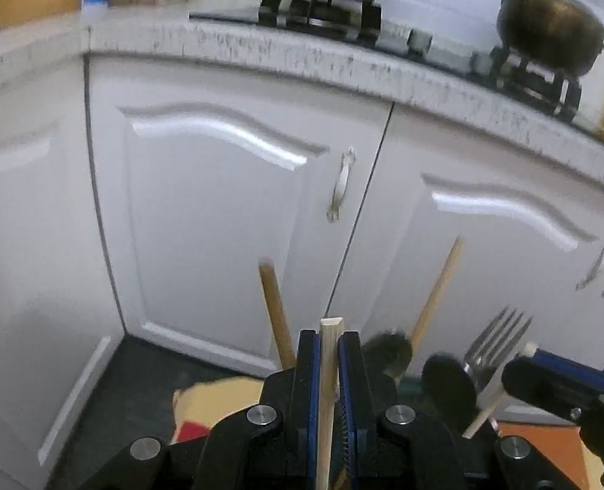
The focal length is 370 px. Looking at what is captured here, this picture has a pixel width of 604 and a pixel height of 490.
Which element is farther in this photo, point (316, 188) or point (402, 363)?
point (316, 188)

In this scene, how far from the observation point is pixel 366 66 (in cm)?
38.3

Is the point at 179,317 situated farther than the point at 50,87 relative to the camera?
Yes

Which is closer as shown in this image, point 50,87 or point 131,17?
point 50,87

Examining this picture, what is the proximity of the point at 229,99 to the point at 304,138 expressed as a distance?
11.3cm

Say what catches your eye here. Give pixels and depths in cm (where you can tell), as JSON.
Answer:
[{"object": "pot", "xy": [550, 22], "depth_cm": 46.8}, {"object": "pale wooden chopstick", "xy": [326, 423]}, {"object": "speckled counter", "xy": [332, 60], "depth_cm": 38.7}, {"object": "orange patterned mat", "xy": [563, 458], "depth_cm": 29.3}, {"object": "fork", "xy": [496, 344], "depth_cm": 18.1}]

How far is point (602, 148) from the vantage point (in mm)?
393

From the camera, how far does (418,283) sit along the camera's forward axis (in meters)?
0.584

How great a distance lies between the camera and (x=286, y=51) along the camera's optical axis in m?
0.390

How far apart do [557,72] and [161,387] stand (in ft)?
3.527

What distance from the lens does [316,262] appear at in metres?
0.597

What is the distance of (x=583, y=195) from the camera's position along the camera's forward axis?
1.397 ft

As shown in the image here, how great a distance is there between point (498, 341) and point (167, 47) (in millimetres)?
471

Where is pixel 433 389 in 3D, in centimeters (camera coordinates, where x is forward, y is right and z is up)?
(17.8, 6.9, -7.7)

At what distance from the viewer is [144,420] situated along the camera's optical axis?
722 millimetres

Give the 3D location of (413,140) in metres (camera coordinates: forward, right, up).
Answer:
(0.451, 0.141, 0.134)

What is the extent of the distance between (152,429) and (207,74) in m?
0.712

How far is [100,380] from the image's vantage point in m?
0.767
